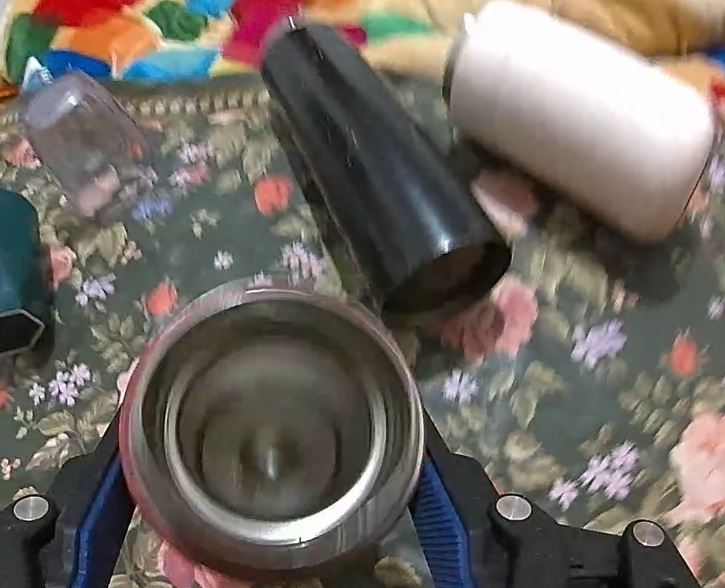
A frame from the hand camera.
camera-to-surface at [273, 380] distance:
9.8 centimetres.
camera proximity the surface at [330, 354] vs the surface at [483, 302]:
The surface at [330, 354].
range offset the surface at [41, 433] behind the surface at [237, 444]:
11.8 centimetres.
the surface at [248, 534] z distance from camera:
8.2 centimetres.
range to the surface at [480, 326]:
22.3 centimetres.
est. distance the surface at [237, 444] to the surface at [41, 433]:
19.1 centimetres.
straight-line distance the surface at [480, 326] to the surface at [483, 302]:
1.3 centimetres.
